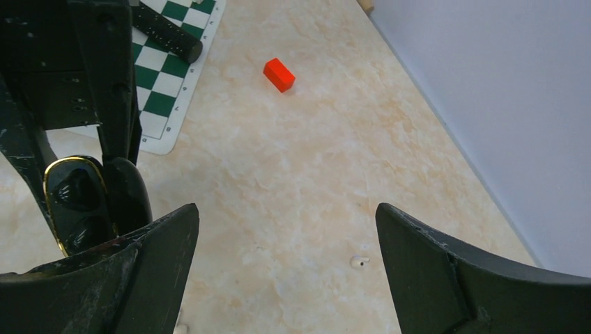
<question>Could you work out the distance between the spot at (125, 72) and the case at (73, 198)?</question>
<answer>0.063 m</answer>
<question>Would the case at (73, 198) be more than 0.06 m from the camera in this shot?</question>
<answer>yes</answer>
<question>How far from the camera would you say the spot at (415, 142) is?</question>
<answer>0.561 m</answer>
